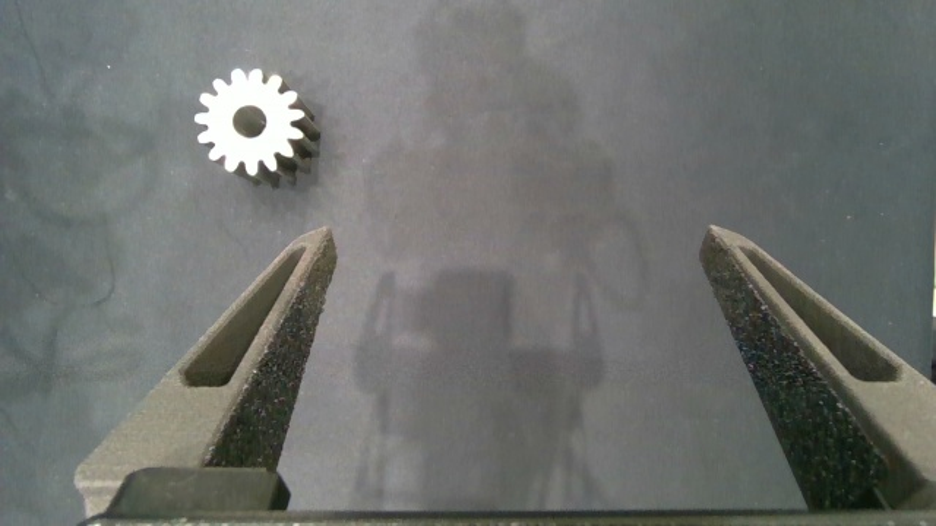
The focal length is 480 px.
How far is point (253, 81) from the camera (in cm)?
22.4
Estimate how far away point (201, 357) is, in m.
0.081
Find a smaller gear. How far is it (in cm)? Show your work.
Location: (261, 133)
Edges: (222, 164), (294, 92)
Span in the image = √((294 - 222)² + (164 - 92)²) = 102 px
Physical span ≈ 4.8 cm
Distance = focal length × physical span / span in the image = 480 × 4.8 / 102 = 22.6 cm
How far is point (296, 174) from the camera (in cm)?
25.4
